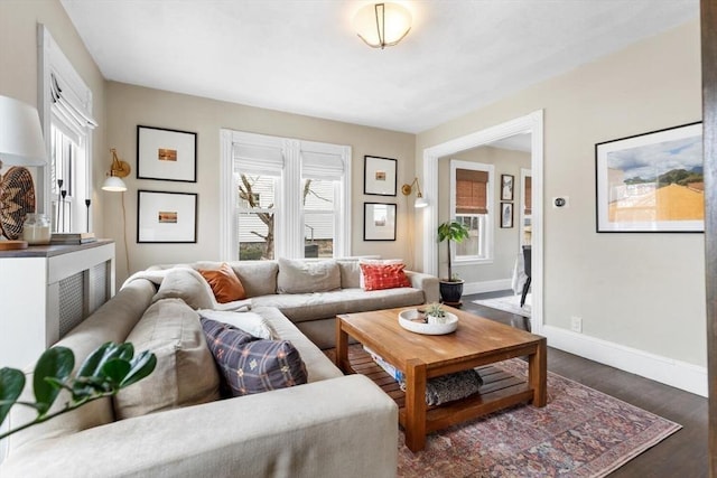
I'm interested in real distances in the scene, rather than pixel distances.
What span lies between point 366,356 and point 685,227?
8.19 feet

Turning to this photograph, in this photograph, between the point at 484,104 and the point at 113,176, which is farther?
the point at 484,104

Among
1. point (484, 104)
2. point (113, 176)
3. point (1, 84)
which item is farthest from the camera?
point (484, 104)

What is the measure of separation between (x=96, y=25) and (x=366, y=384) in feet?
10.1

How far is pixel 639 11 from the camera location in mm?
2191

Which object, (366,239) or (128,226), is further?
(366,239)

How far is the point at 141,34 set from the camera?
2.47m

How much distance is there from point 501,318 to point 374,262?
5.67ft

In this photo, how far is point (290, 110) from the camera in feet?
13.1

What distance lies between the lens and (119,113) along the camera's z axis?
3281 mm

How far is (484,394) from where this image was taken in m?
2.03

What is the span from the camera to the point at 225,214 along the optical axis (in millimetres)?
3756

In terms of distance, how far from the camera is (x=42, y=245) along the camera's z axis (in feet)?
4.15

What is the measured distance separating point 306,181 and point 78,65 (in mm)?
2379

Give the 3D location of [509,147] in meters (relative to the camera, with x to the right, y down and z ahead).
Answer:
(2.61, -1.59, 5.67)

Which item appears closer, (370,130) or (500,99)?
(500,99)

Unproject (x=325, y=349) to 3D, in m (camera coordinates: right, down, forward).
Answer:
(-0.31, 1.03, 3.03)

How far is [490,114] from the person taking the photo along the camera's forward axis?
12.4 feet

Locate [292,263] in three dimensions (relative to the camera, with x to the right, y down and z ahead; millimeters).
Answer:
(-710, 267, 3551)

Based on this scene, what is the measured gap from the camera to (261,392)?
1.10m

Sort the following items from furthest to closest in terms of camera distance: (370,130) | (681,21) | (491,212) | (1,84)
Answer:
1. (491,212)
2. (370,130)
3. (681,21)
4. (1,84)

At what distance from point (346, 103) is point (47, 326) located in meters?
3.41

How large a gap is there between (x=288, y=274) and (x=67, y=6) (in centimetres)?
260
